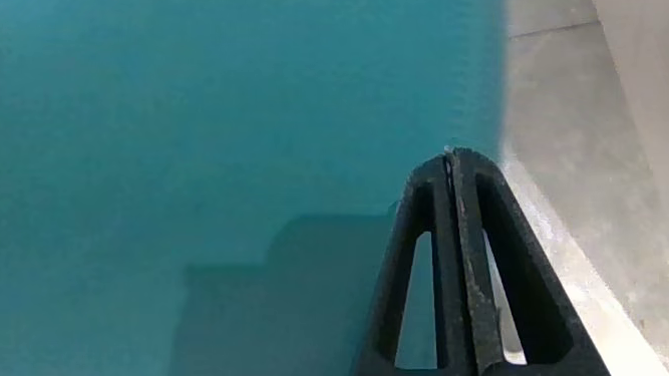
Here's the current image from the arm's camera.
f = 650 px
How far does point 579,106 lie from the point of view of this shot?
(A) 418cm (B) 191cm (C) 87cm
(C)
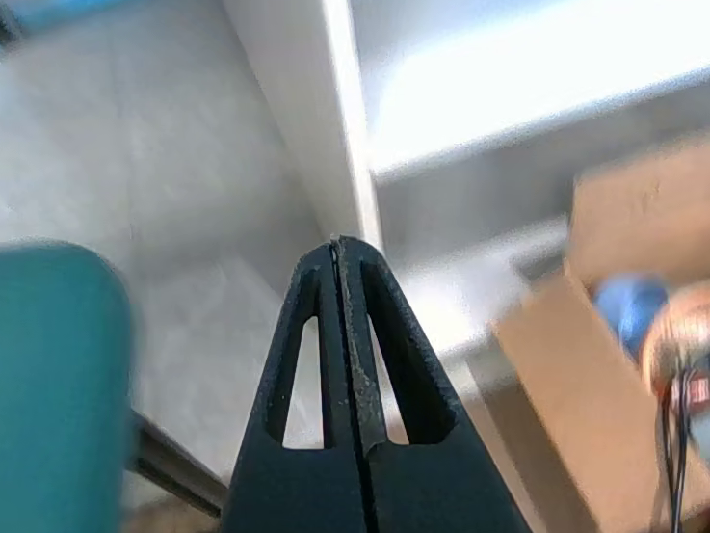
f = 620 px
How far does point 553,103 lie from the point of view of this shot?
(A) 41cm (B) 60cm
(B)
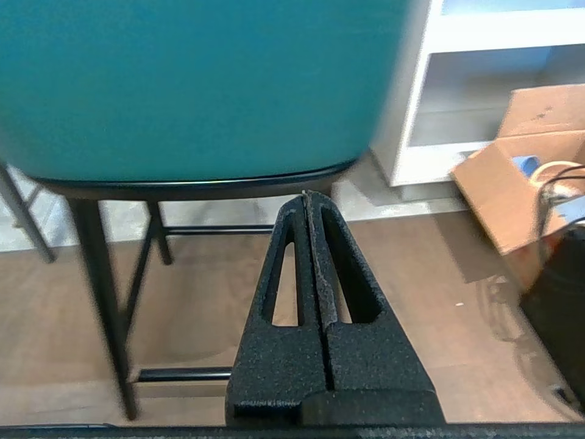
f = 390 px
How far does point 245,63 lie from the point of view of this shot?
(A) 38cm (B) 24cm
(B)
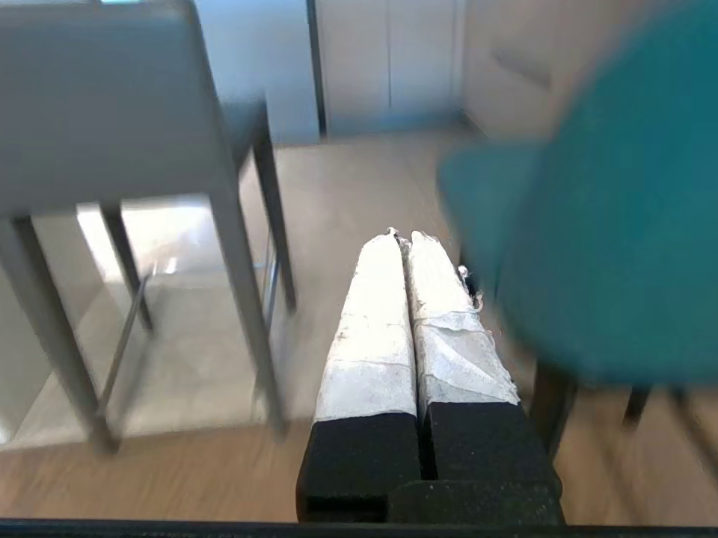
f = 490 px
How far does point 612,454 lie from the point of view of this shot?
(A) 169cm (B) 575cm (C) 91cm (D) 312cm
(C)
